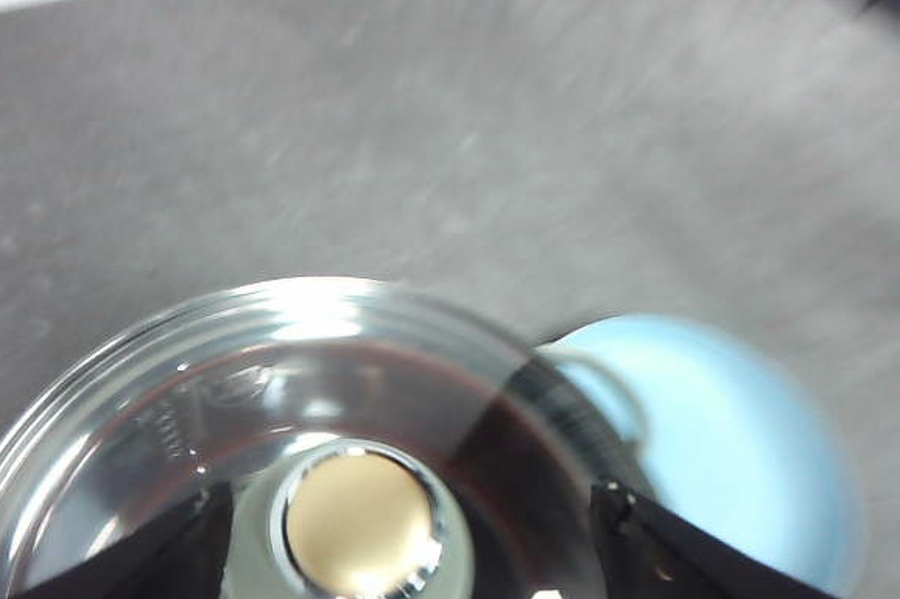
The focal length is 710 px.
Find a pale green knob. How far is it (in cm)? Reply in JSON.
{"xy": [354, 553], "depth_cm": 18.1}
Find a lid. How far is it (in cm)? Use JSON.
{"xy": [200, 422], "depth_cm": 26.9}
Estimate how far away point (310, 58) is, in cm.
57.6
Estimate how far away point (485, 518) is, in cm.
31.2
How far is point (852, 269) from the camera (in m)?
0.55
